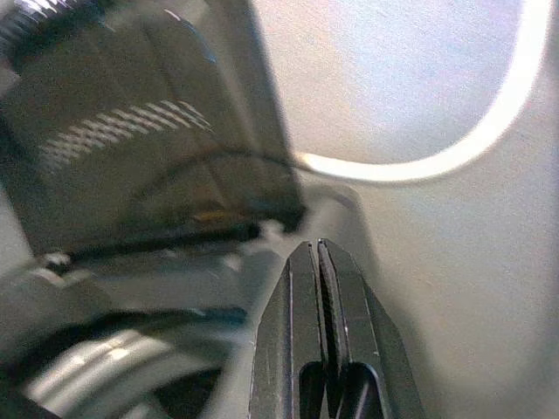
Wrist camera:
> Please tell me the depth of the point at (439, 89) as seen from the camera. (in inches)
16.4 inches.
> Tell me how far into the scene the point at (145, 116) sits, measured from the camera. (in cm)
34.4 centimeters.
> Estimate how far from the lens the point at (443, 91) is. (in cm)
41.6 centimeters.
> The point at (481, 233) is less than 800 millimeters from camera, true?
Yes.
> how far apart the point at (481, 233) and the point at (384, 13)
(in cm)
29.6 centimeters.
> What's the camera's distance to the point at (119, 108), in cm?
34.9 centimeters.
